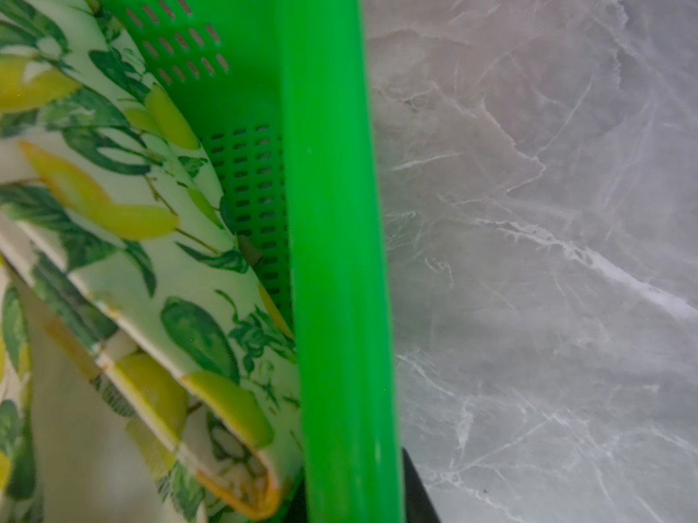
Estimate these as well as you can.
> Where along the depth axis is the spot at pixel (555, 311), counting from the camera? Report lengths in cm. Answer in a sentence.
The depth of the spot at pixel (555, 311) is 13.2 centimeters.
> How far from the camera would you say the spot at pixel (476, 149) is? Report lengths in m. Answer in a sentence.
The camera is separated from the spot at pixel (476, 149) by 0.145 meters.
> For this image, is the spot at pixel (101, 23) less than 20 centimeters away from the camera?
Yes
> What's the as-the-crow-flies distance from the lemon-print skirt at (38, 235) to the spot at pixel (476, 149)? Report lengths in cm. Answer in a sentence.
The lemon-print skirt at (38, 235) and the spot at pixel (476, 149) are 14.3 centimeters apart.
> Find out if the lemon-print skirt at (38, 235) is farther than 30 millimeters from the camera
Yes
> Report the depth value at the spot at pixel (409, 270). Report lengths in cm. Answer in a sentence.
Relative to the camera, the spot at pixel (409, 270) sits at a depth of 14.8 centimeters.
